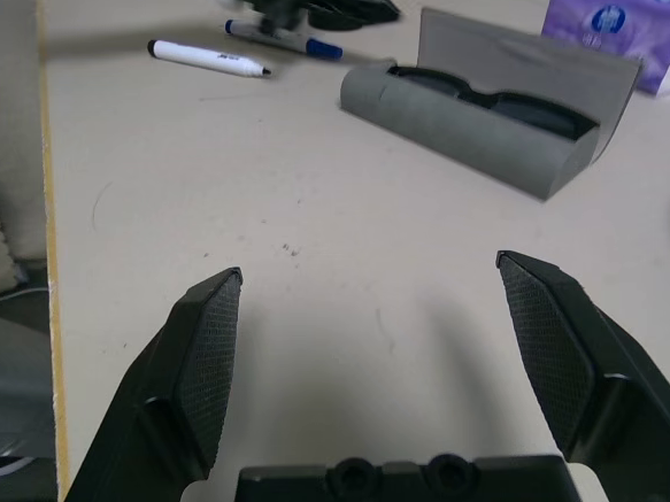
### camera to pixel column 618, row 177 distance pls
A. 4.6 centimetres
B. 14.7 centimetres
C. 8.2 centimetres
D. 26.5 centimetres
D

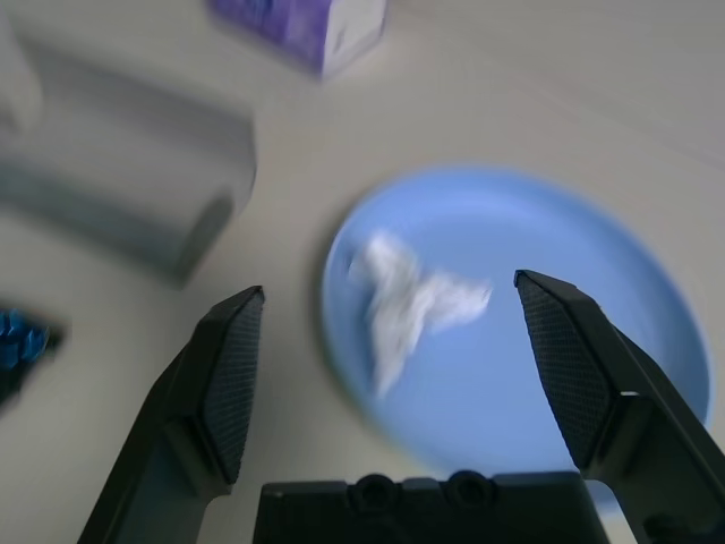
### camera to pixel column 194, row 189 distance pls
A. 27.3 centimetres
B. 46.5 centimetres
A

